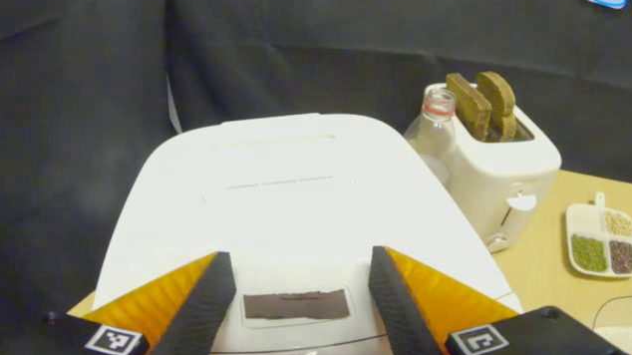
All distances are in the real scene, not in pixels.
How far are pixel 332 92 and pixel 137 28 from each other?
49.4cm

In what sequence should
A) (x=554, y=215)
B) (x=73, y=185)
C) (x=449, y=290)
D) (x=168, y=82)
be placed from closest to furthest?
1. (x=449, y=290)
2. (x=554, y=215)
3. (x=73, y=185)
4. (x=168, y=82)

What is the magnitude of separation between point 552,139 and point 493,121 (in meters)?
0.271

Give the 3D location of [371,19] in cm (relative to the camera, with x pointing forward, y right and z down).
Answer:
(48.2, 10.0, -30.7)

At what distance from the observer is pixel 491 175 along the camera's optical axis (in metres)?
0.289

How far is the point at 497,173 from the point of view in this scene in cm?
28.5

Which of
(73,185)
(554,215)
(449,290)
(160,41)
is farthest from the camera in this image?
(160,41)

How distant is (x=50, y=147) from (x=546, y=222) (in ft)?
3.014

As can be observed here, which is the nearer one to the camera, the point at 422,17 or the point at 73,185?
the point at 422,17

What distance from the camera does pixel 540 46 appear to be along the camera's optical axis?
1.290ft

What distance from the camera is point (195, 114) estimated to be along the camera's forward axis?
790 mm

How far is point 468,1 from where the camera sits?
0.398 meters

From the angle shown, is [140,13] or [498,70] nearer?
[498,70]

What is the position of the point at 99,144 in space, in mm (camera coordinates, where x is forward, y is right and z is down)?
(599, -491, -64)

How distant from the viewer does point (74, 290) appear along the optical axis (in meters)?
0.595

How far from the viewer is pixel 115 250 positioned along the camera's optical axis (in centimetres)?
16.5

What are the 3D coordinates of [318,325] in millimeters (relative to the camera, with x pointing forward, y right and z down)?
(139, 2, 82)

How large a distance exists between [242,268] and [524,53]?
54.6 cm

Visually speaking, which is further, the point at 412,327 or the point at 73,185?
the point at 73,185

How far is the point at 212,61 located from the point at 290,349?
701 millimetres

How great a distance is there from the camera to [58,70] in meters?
0.445

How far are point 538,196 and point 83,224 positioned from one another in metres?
0.865

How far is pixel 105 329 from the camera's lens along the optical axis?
0.073 meters
